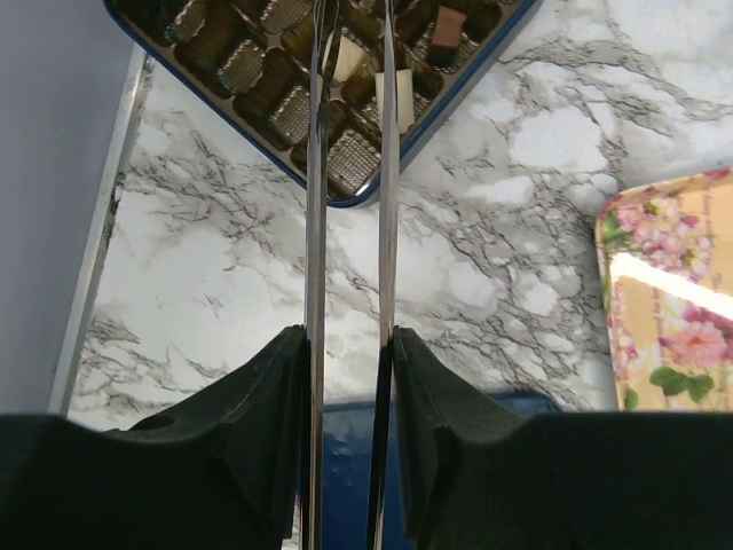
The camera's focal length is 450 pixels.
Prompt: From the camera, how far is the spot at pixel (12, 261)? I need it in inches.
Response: 11.7 in from the camera.

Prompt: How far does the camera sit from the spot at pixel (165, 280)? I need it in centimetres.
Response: 31.8 cm.

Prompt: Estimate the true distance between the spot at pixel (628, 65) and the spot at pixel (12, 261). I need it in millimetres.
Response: About 413 mm apart.

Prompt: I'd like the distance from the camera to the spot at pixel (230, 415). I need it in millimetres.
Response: It's roughly 77 mm from the lens.

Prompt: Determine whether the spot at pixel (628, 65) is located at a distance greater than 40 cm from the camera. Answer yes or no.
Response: no

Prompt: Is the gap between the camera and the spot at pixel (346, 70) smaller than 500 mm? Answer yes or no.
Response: yes

